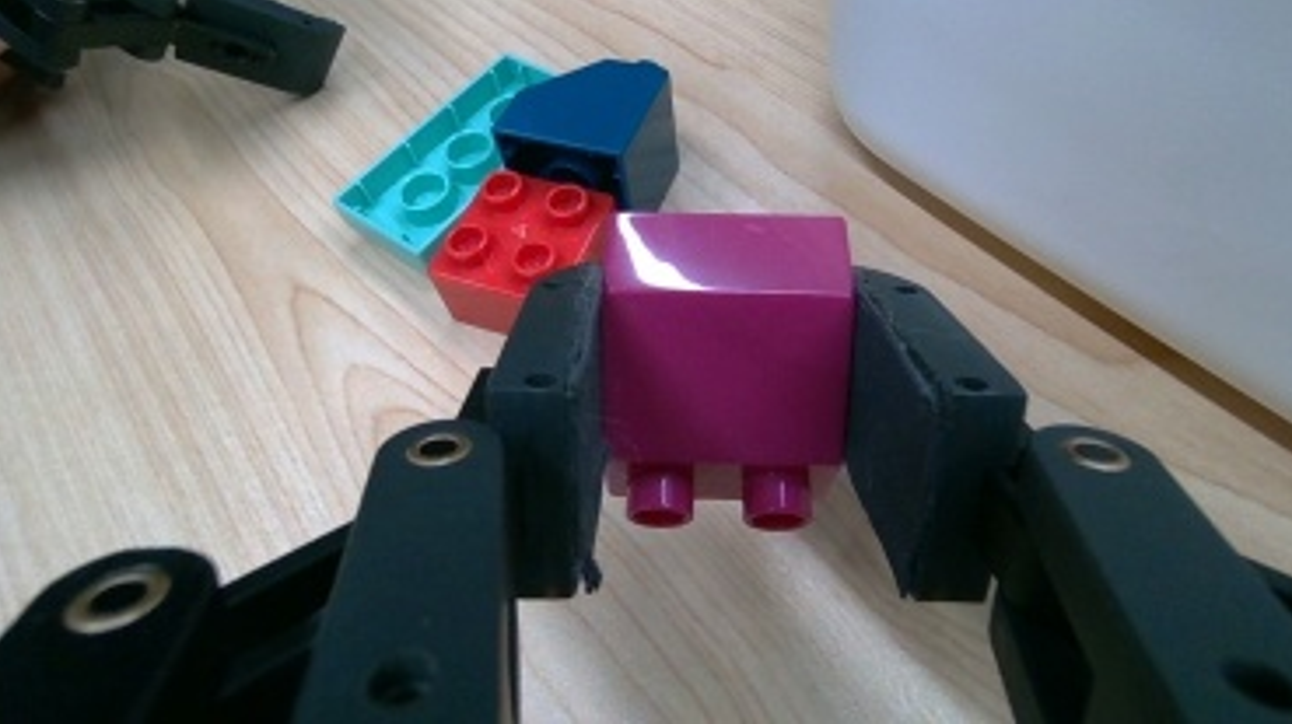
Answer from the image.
the dark blue block seen at column 586, row 134 measured length ... 41 millimeters
distant one of the dark blue block seen at column 586, row 134, the magenta brick seen at column 726, row 313 ... The dark blue block
